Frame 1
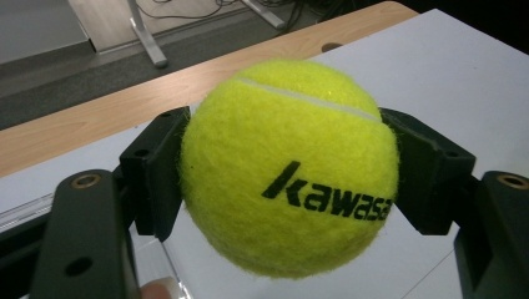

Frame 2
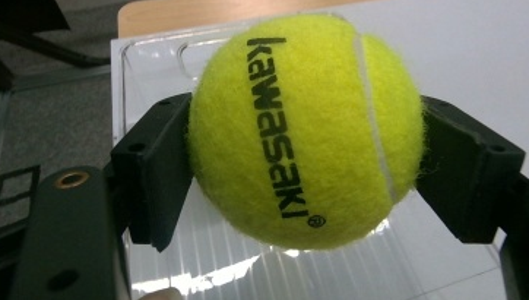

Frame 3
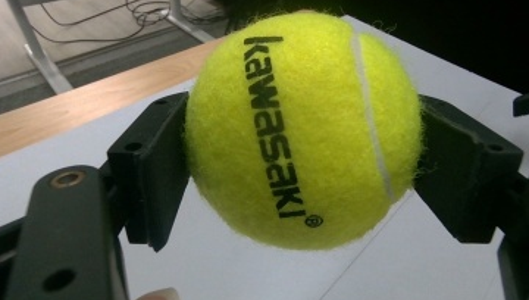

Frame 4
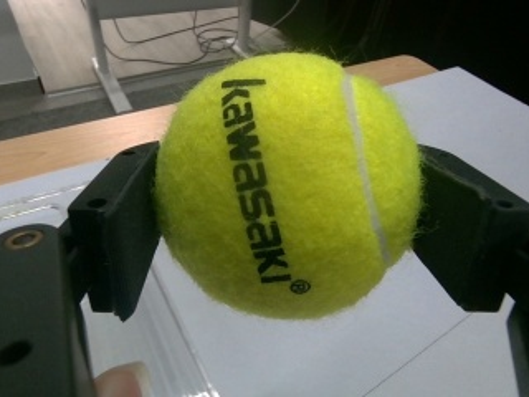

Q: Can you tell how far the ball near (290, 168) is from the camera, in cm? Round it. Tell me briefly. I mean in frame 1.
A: I'd say 7 cm.
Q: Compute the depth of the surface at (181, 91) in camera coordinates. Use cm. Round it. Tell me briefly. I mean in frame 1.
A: Roughly 39 cm from the viewpoint.
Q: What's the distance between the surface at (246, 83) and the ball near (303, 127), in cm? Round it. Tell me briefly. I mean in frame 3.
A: Approximately 2 cm.
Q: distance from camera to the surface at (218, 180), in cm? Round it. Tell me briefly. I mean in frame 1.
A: Approximately 7 cm.
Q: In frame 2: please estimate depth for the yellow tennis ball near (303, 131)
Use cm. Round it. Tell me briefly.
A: It's roughly 7 cm from the lens.
